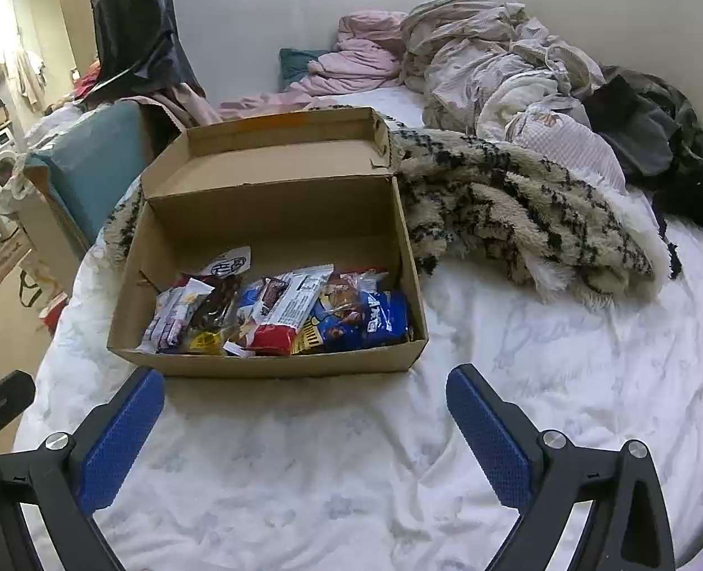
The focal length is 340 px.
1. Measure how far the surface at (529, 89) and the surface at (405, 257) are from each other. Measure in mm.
Roughly 522 mm.
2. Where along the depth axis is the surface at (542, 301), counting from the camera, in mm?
Roughly 365 mm from the viewpoint.
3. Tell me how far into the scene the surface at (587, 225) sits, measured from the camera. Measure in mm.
Estimated at 339 mm.
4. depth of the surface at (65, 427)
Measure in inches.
The surface at (65, 427) sits about 10.3 in away.
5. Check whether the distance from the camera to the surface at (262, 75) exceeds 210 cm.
nope
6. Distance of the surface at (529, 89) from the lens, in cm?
53.5 cm.
